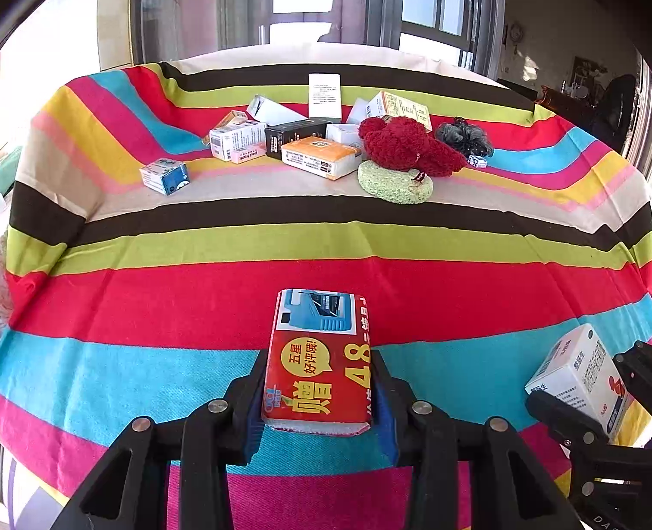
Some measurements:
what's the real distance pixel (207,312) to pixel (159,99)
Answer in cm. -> 38.4 cm
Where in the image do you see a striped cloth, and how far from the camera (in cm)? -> (149,301), 14.2 cm
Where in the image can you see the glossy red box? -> (318,360)
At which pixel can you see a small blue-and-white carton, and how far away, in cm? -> (166,175), 22.6 cm
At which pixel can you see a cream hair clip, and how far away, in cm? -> not in view
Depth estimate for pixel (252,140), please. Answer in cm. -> 30.6 cm
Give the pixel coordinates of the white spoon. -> not found
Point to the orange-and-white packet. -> (320,157)
